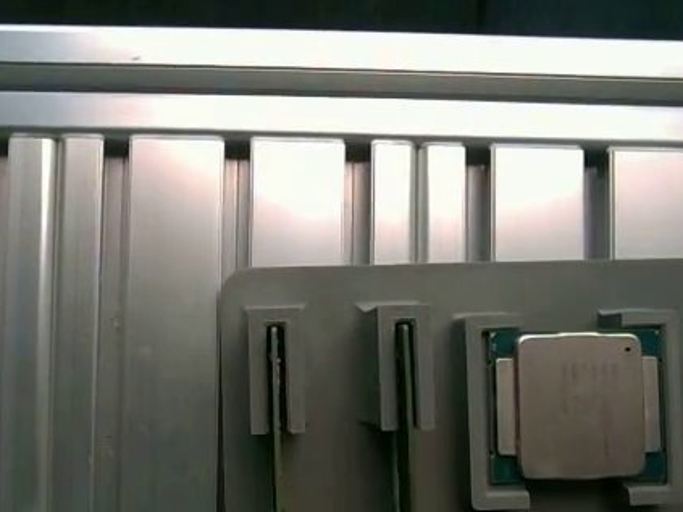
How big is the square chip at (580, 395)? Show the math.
Actual size: about 4.3 cm
Opposite edges: (579, 333), (582, 479)
Apparent size = sqrt((582 - 579)^2 + (479 - 333)^2) = 146 px
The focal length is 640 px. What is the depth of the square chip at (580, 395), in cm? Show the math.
Distance = focal length * actual size / apparent size = 640 * 4.3 / 146 = 18.8 cm
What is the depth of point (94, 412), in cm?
20.6
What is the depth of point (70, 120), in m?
0.209
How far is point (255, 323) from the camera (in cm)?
18.0
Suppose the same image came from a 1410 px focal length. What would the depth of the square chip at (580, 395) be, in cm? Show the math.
Distance = focal length * actual size / apparent size = 1410 * 4.3 / 146 = 41.5 cm
